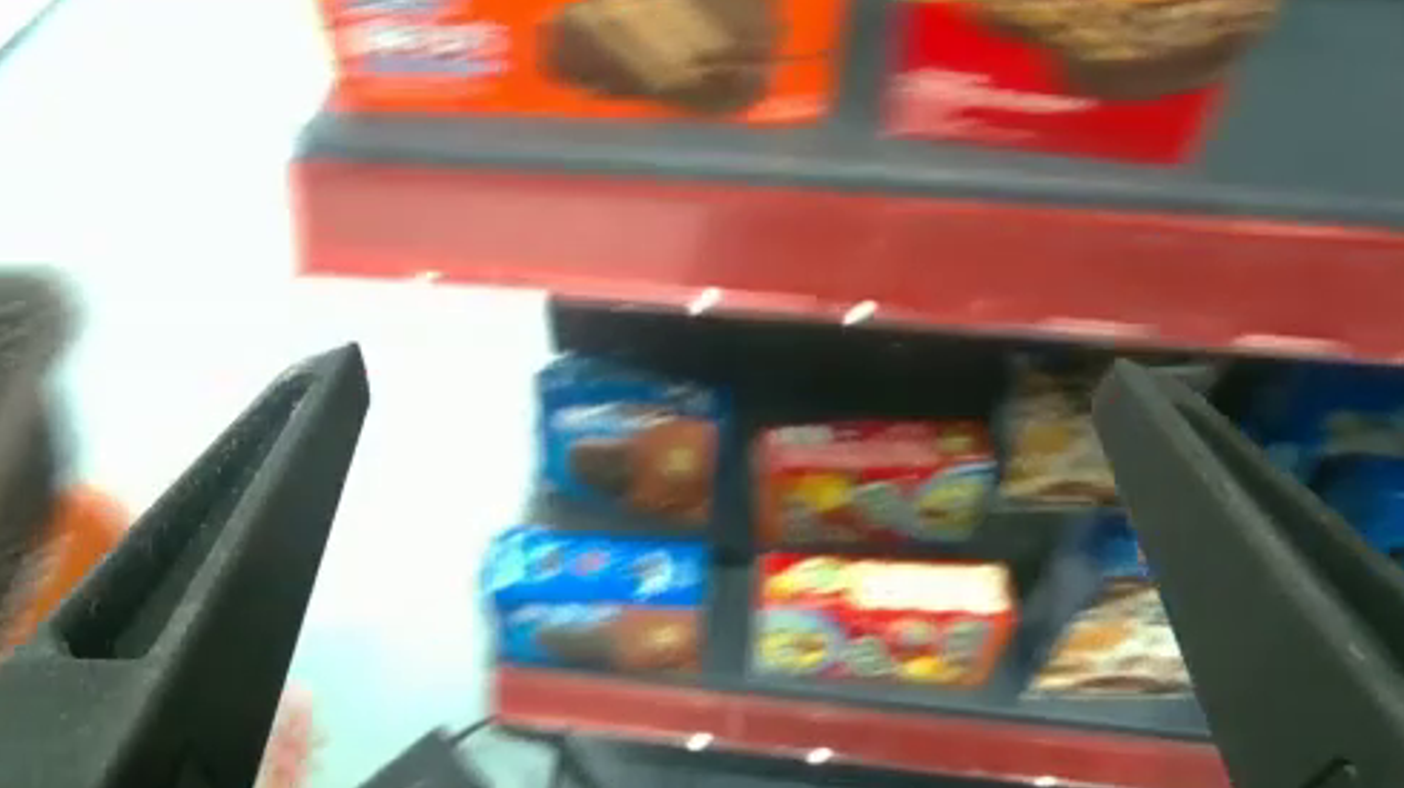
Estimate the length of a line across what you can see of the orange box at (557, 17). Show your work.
Real size: about 16.2 cm
Edges: (325, 17), (843, 17)
Size in the image = 843 - 325 = 518 px
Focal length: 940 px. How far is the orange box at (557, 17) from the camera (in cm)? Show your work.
Depth = focal length * real size / size in the image = 940 * 16.2 / 518 = 29.4 cm
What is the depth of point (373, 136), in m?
0.307
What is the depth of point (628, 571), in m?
0.566
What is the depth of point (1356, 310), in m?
0.291
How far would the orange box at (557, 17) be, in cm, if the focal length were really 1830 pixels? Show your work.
Depth = focal length * real size / size in the image = 1830 * 16.2 / 518 = 57.2 cm
